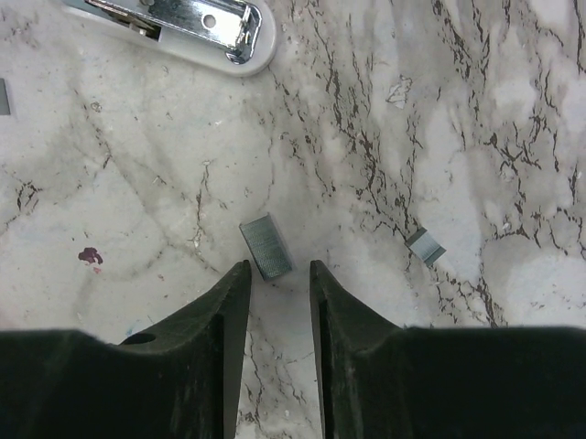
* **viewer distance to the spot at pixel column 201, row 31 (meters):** 0.119
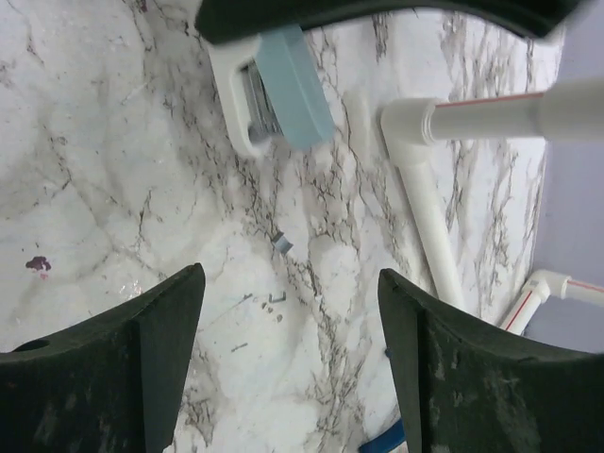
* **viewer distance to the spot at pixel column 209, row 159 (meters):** 0.219
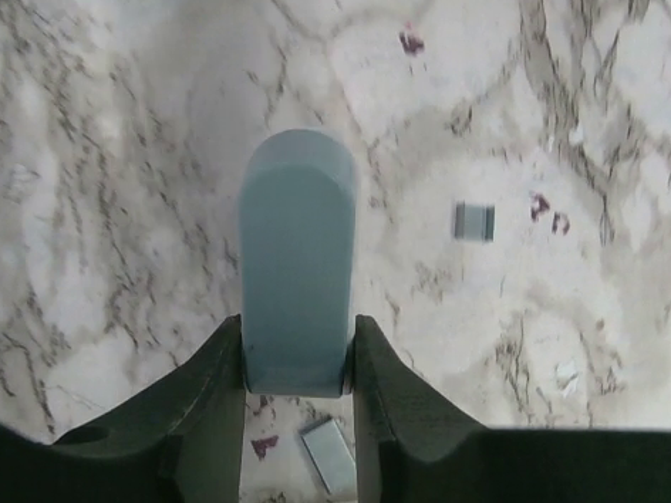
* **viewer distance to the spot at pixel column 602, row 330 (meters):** 0.225
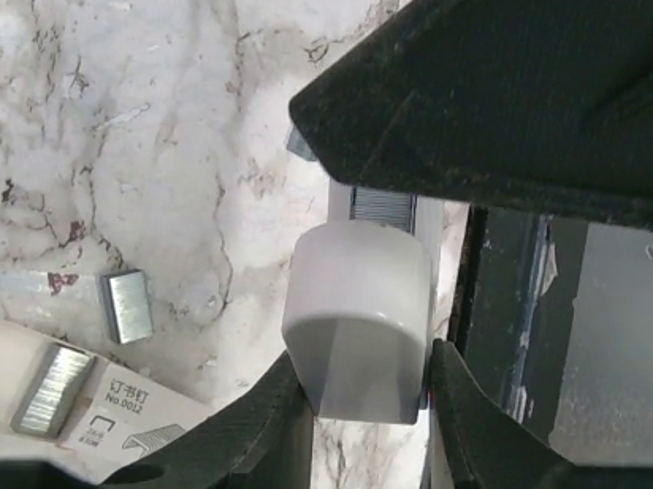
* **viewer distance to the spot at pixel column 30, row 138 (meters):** 0.202
